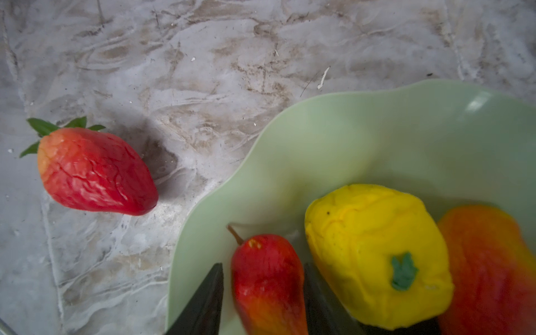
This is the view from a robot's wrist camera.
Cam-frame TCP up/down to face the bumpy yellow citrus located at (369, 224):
Up
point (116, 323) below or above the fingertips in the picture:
Below
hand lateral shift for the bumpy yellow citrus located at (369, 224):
1.8 in right
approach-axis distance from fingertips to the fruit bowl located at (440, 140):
1.1 in
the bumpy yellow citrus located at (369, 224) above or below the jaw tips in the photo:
Above
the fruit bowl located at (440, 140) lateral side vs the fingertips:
Right
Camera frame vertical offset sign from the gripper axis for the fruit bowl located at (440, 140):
Up
